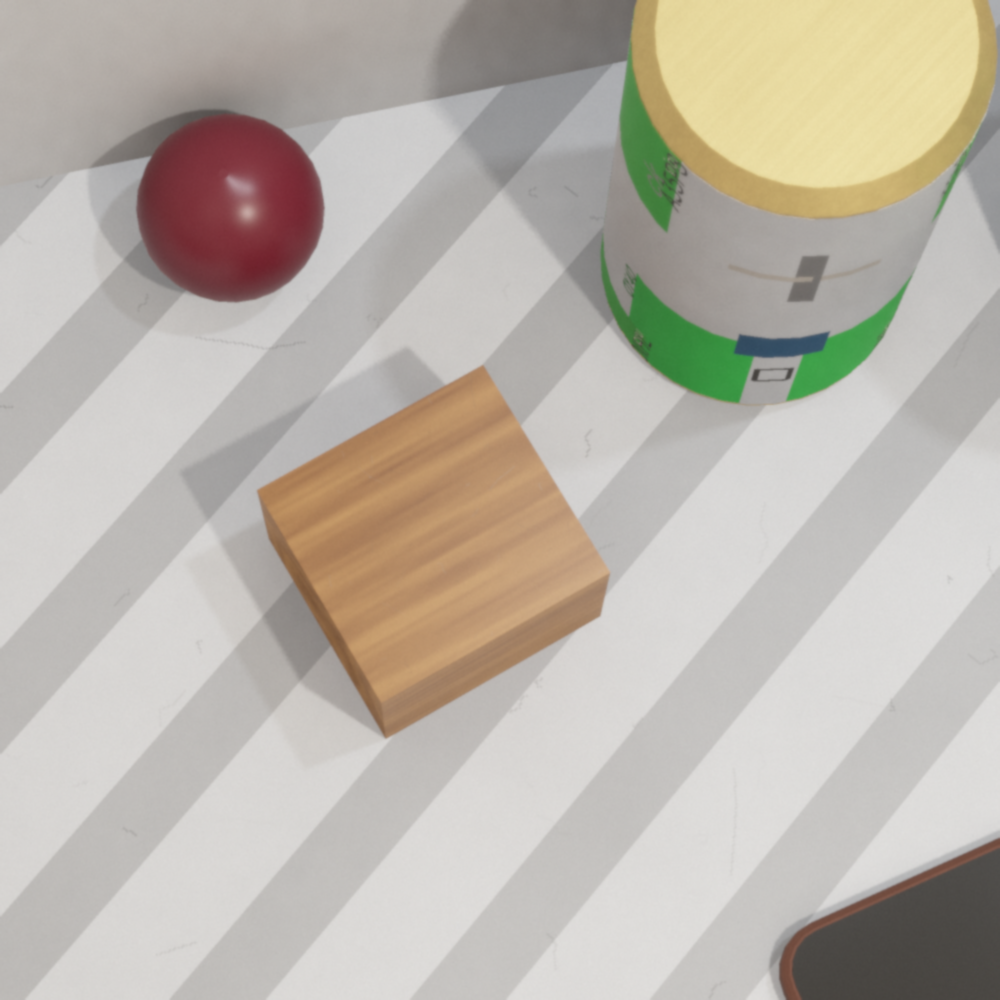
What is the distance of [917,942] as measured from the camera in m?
0.592

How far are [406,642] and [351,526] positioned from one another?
2.6 cm

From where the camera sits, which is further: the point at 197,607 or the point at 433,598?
the point at 197,607

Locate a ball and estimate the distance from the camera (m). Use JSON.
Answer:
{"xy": [230, 208], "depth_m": 0.599}

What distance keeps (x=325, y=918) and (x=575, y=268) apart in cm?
15.1

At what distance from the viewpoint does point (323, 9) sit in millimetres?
590

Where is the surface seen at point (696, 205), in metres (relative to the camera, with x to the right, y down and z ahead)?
(0.036, -0.054, 0.531)

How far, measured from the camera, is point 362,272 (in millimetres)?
637

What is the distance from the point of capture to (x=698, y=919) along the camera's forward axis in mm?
601

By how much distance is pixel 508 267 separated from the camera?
0.638 m

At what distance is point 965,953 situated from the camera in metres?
0.592

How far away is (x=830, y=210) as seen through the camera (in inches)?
20.29

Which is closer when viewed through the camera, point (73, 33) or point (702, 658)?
point (73, 33)

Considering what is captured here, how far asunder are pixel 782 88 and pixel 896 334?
128mm

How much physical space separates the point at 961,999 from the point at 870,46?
0.196 meters

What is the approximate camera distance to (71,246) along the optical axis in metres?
0.637

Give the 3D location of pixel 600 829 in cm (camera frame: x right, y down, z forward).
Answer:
(2.1, 6.8, 60.6)

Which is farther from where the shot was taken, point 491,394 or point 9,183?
point 9,183

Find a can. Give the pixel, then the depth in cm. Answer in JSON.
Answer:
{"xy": [783, 180], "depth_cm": 51.3}
